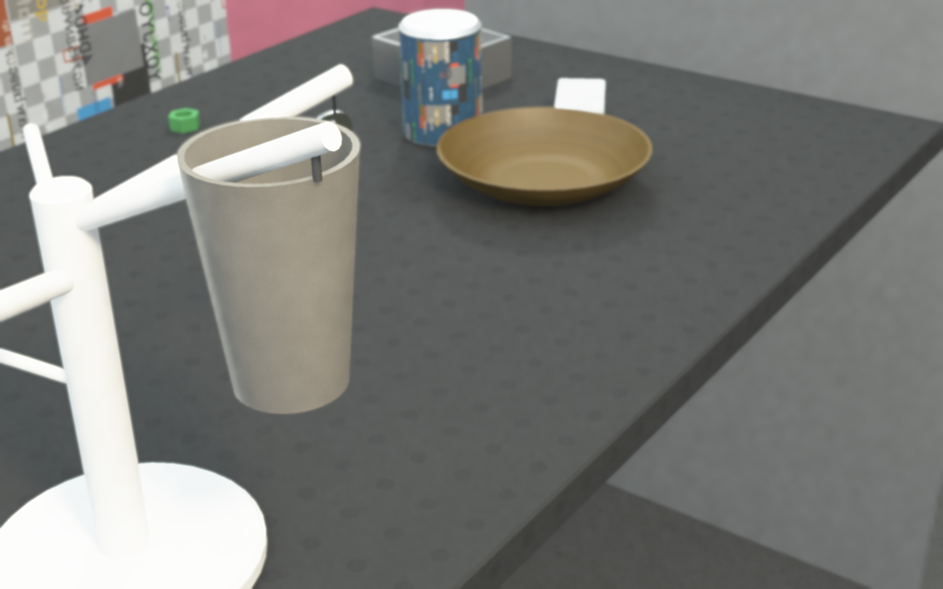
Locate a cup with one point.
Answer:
[278,263]

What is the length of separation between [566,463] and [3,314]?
0.35 metres

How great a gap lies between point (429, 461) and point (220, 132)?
0.957 ft

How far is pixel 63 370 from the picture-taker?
646 mm

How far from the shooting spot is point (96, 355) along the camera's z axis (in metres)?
0.63

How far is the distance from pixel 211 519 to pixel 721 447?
1.22m

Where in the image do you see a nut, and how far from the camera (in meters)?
[184, 120], 1.244 meters

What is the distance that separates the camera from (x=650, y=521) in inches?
74.98

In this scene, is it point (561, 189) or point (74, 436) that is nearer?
point (74, 436)

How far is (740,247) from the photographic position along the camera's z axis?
3.355 feet

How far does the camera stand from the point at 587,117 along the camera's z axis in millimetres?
1181

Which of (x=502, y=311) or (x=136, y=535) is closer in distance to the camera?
(x=136, y=535)

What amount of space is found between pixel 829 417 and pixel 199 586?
1196 mm

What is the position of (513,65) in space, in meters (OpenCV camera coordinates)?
(0.045, -0.245, 1.404)

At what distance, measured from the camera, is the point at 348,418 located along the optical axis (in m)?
0.82

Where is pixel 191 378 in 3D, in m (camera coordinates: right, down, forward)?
(-0.185, 0.055, 0.868)

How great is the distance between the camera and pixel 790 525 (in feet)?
5.95

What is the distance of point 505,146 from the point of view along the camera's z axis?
117.6cm

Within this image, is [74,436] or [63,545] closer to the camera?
[63,545]
